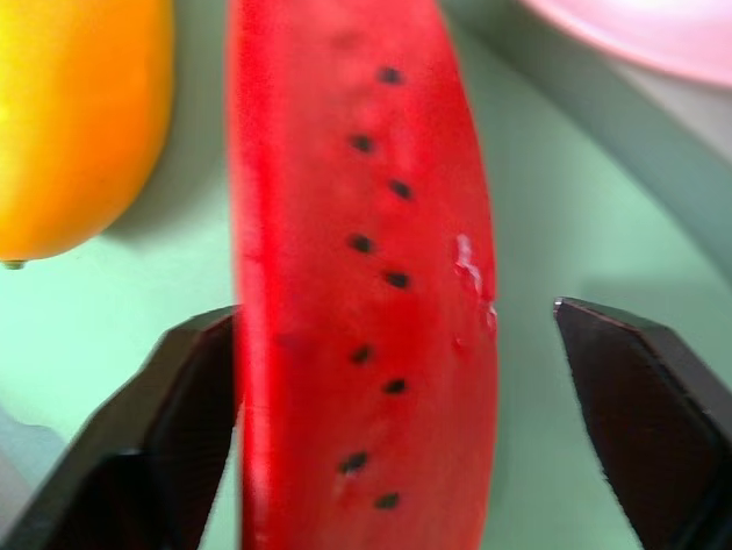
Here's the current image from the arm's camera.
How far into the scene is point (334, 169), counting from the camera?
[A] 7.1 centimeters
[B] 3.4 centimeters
A
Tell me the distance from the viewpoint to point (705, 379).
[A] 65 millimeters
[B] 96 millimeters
A
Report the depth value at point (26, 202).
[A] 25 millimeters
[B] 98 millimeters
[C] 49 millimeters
B
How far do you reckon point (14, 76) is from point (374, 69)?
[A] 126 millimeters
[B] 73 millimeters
B
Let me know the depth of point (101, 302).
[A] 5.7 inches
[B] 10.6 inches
A
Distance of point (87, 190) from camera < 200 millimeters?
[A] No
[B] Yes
B
